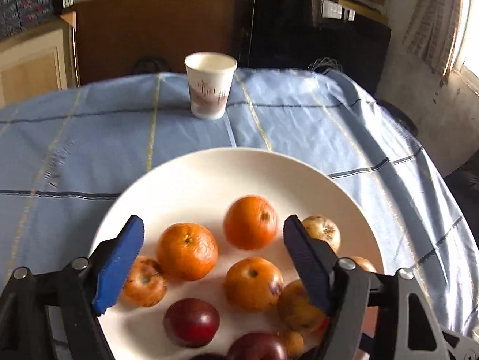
Prompt: If the paper cup at (x=209, y=71) were perfectly sharp in this shot, would any blur on the orange at (x=187, y=249) come from it being in front of the focus or behind the focus?
Response: in front of the focus

Prompt: After turning the picture upside down, would the orange at (x=187, y=249) end up nearer the top edge than the paper cup at (x=209, y=71)?
Response: yes

Prompt: If a robot cleared objects in order of distance from the camera, nearest first, would the paper cup at (x=209, y=71) be cleared before the orange at (x=187, y=249)?
Response: no

